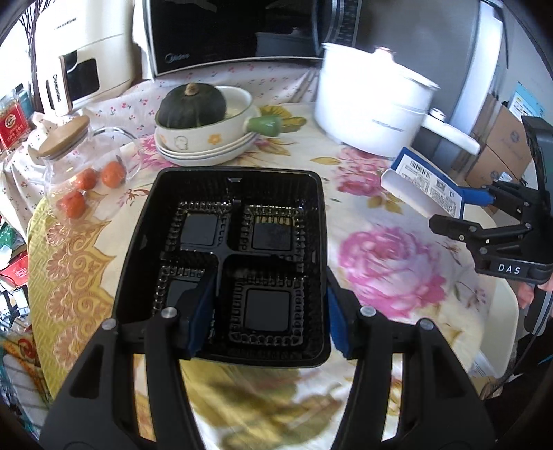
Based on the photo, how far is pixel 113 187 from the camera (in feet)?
0.84

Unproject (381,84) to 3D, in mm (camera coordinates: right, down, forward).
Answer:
(171, -200, 238)

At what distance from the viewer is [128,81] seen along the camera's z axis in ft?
1.01

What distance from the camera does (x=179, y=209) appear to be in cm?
14.5

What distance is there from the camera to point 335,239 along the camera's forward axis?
23.2cm

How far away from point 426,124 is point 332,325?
18.00 inches

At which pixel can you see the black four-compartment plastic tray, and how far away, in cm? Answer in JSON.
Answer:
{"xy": [225, 249], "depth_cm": 11.6}

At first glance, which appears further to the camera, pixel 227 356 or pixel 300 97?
pixel 300 97

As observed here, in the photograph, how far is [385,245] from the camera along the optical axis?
228 mm

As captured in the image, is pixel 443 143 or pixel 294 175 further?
pixel 443 143

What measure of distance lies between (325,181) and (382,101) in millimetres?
163

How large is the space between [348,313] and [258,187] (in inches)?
3.87

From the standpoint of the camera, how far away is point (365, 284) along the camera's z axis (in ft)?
0.65

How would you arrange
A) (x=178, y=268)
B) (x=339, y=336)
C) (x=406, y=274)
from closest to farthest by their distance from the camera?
(x=339, y=336), (x=178, y=268), (x=406, y=274)

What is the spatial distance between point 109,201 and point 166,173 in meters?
0.19

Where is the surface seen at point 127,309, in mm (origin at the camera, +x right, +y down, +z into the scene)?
(-77, 50, 91)

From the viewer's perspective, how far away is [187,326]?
0.223 feet

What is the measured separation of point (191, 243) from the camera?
130mm
